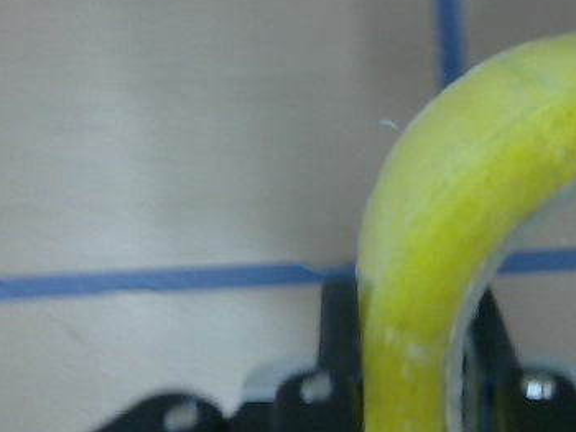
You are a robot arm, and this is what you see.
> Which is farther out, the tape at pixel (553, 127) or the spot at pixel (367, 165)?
spot at pixel (367, 165)
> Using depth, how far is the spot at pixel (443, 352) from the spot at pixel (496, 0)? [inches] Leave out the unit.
7.6
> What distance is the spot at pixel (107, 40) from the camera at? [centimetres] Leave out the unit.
30.5
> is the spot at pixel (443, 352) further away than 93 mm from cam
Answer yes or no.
Yes
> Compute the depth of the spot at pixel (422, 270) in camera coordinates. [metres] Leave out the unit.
0.133
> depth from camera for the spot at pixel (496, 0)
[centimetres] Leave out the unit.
28.9
